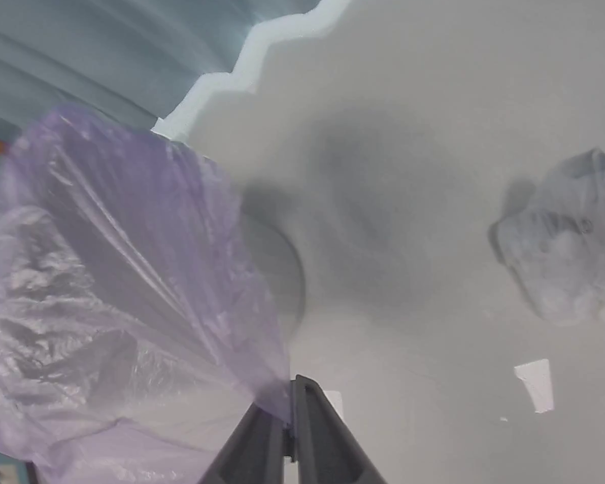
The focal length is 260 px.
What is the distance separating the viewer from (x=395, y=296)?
224 mm

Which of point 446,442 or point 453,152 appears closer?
point 446,442

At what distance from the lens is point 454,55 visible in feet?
0.796

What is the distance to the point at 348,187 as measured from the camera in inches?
10.86

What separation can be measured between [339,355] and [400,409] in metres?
0.075

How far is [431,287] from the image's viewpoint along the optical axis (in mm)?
210

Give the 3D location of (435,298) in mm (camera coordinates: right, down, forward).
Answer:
(113, 47, 206)

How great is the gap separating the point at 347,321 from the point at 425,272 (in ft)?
0.278

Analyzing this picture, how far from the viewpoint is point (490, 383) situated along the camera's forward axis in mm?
164

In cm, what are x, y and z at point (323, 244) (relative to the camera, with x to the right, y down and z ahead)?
(2.2, 0.3, 27.5)

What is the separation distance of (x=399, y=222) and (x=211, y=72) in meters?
0.500

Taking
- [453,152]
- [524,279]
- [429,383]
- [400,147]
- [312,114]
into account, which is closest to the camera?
[524,279]

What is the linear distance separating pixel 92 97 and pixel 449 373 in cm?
72.3

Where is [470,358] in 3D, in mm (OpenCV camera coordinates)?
(136, 92, 178)

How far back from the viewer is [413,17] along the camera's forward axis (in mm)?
284

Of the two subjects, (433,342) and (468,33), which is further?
(468,33)

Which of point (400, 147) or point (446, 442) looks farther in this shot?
point (400, 147)

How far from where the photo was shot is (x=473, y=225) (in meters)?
0.202

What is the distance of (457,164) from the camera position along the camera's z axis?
0.221 meters

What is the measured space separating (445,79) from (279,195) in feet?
0.784

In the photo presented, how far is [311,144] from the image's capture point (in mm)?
319

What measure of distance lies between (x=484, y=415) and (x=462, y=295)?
0.101 m

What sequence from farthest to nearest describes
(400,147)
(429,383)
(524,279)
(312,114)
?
1. (312,114)
2. (400,147)
3. (429,383)
4. (524,279)
